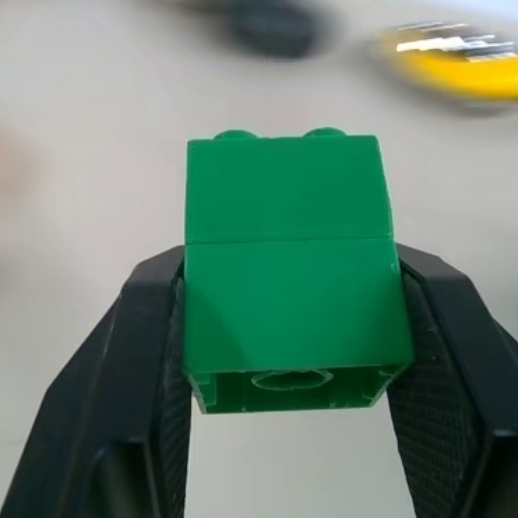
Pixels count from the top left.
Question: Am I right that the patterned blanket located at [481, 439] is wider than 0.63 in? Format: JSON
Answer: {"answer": null}

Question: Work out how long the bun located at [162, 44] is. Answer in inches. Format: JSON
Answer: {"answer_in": null}

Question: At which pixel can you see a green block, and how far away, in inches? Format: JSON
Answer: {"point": [289, 291], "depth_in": 3.2}

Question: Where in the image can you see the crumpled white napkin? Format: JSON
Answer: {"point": null}

